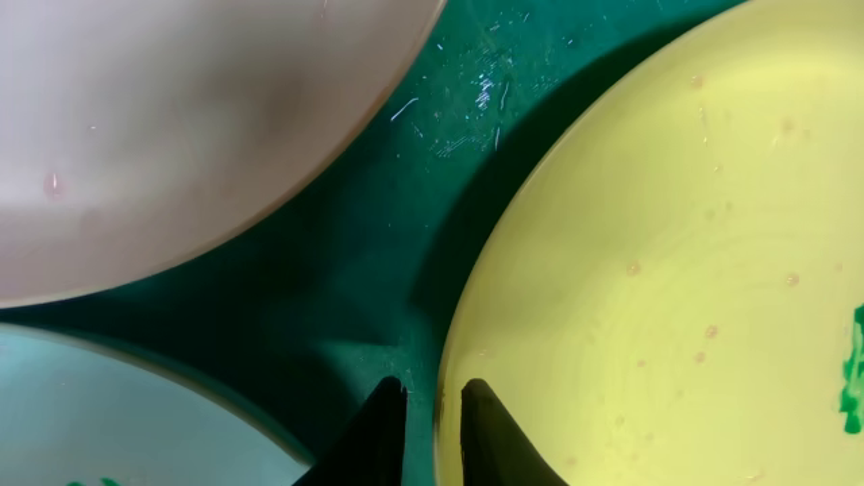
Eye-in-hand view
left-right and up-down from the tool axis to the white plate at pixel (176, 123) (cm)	5 to the left, 6 up
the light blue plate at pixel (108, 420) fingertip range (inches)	3
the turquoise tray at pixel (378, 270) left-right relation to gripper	left
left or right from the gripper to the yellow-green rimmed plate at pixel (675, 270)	right
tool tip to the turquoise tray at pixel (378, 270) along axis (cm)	2
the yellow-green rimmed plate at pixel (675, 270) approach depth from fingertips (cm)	3
